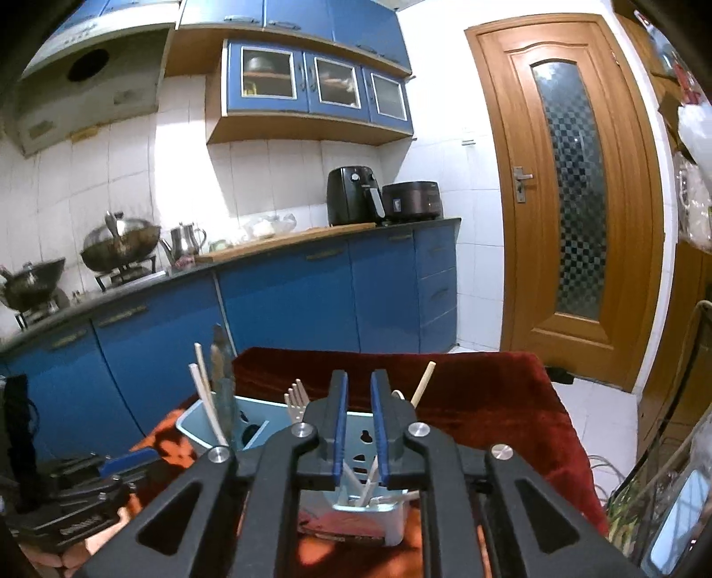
Distance of the spot at (x=515, y=100) from the lens?

86.3 centimeters

Is the spot at (x=393, y=162) less than 400 centimeters away from where the picture was taken?

Yes

in the picture how much farther away the spot at (x=355, y=86) is than the spot at (x=409, y=415)

93.6 centimeters

Has the spot at (x=246, y=314) got more than 30 centimeters of space between it and the camera?

Yes

